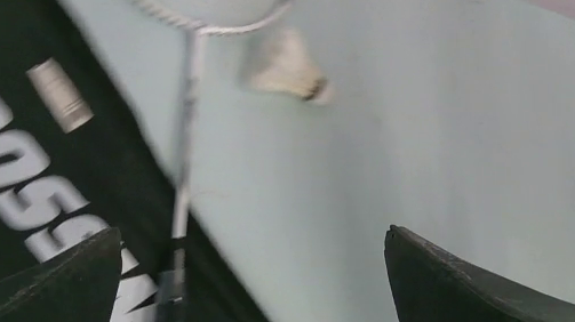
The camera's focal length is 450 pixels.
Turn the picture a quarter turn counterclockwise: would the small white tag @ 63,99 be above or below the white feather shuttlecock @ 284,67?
below
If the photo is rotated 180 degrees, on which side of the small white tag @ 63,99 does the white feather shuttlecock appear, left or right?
left
